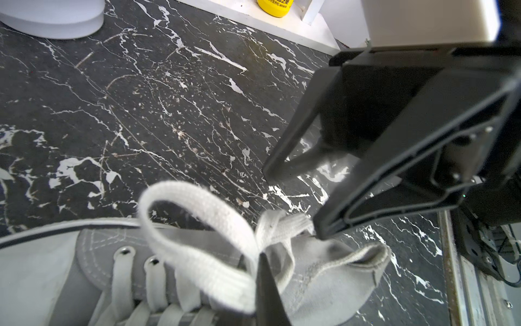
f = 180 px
The yellow jar: still ahead of the fingertips after they advance 20 inches in the direction they face?

no

